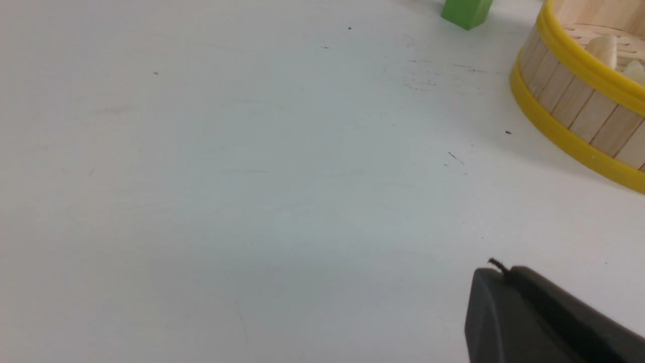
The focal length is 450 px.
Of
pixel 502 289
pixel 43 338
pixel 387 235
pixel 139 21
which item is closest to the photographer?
pixel 502 289

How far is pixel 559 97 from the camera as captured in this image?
1.128 ft

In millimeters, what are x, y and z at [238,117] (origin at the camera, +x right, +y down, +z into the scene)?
(-61, -49, 320)

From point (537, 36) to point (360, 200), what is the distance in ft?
0.720

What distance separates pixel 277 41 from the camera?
400 millimetres

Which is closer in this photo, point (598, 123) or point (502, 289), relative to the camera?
point (502, 289)

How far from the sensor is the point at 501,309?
0.095 m

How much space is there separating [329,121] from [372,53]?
11.4cm

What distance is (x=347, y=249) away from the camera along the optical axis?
254 millimetres

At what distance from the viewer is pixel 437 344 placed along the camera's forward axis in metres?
0.221

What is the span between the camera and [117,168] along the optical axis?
270 millimetres

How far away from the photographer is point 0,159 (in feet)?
0.858

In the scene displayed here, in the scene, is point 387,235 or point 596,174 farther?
point 596,174

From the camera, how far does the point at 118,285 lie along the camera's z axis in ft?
0.715

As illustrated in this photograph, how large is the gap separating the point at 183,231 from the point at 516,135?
0.258 meters

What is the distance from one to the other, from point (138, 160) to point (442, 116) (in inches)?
8.83

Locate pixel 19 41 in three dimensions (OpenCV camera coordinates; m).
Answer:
(-0.231, -0.110, 0.344)

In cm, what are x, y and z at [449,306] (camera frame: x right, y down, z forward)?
(6.5, 6.2, 23.7)

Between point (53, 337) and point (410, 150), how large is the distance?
0.236 meters

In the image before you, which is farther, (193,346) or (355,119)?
(355,119)

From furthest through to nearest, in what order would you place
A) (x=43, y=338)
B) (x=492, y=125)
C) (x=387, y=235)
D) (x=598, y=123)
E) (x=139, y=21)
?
(x=139, y=21)
(x=492, y=125)
(x=598, y=123)
(x=387, y=235)
(x=43, y=338)

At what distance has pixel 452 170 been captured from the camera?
31.4 cm

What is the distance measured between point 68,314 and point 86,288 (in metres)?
0.014
